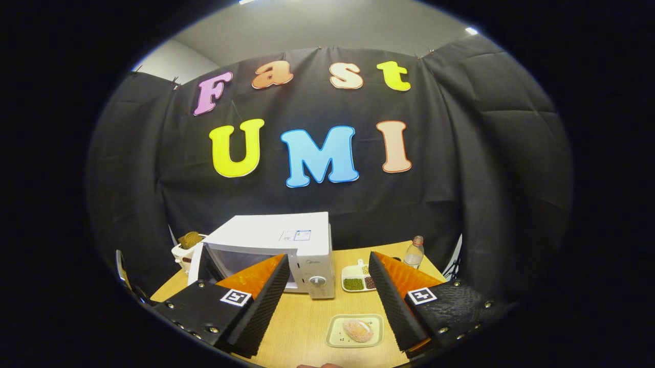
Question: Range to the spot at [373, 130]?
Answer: about 72.5 cm

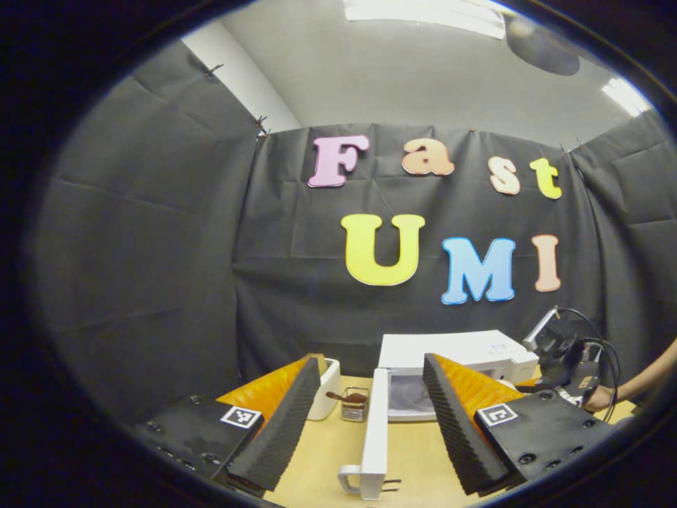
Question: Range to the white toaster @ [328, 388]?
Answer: about 55.6 cm

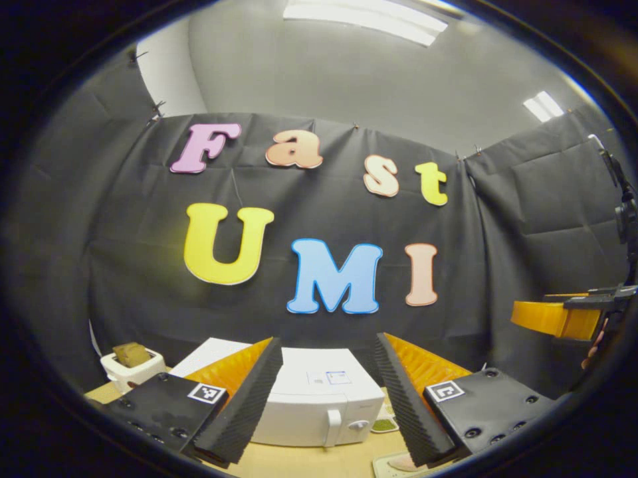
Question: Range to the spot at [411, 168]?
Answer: about 100.1 cm

